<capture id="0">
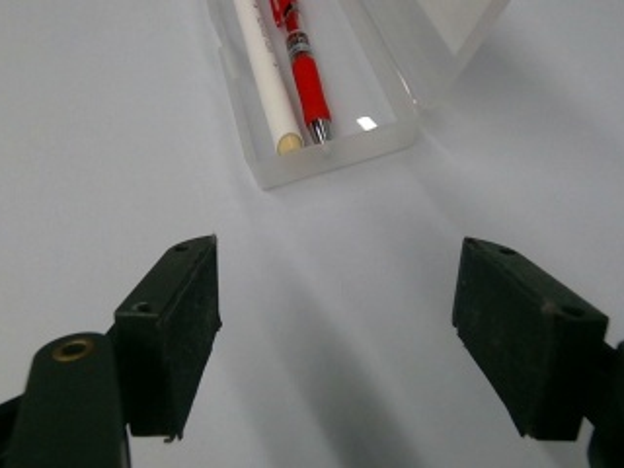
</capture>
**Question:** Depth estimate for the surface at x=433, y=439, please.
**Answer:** 13.3 centimeters

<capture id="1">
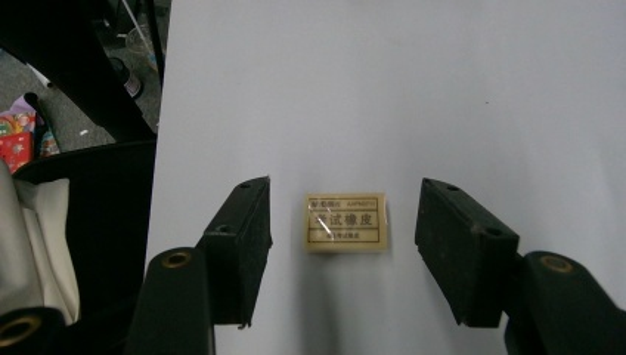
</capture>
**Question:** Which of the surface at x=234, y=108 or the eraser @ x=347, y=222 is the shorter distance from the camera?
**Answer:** the eraser @ x=347, y=222

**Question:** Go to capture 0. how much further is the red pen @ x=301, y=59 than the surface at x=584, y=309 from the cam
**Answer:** 12.9 centimeters

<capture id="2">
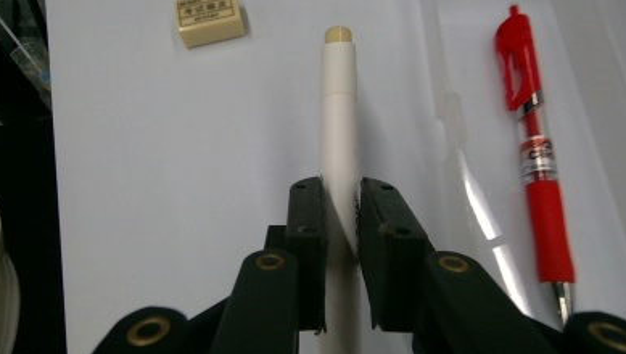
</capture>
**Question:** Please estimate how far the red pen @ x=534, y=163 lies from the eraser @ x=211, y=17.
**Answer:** 16.2 centimeters

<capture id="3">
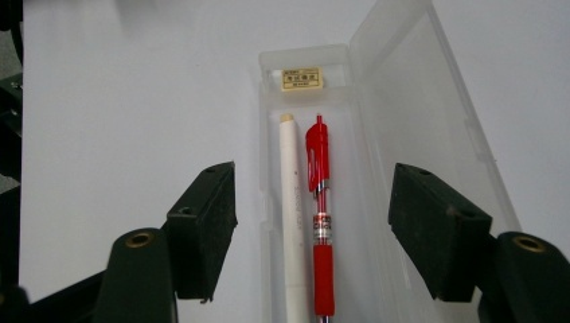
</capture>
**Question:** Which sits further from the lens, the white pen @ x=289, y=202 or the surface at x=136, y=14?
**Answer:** the surface at x=136, y=14

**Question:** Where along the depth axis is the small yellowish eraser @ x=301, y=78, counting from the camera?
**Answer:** 22.7 centimeters

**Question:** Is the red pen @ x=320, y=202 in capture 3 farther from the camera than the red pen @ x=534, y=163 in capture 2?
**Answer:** yes

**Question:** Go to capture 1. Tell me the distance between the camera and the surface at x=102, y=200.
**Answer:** 27.3 centimeters

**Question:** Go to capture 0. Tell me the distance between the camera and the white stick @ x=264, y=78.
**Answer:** 19.9 centimeters

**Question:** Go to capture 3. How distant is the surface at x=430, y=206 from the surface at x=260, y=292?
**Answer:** 13.4 centimeters

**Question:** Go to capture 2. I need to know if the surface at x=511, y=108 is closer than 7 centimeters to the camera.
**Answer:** no

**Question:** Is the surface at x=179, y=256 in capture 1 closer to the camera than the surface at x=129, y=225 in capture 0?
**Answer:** yes

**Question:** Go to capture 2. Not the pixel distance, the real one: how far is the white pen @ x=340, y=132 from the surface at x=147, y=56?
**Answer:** 14.0 centimeters

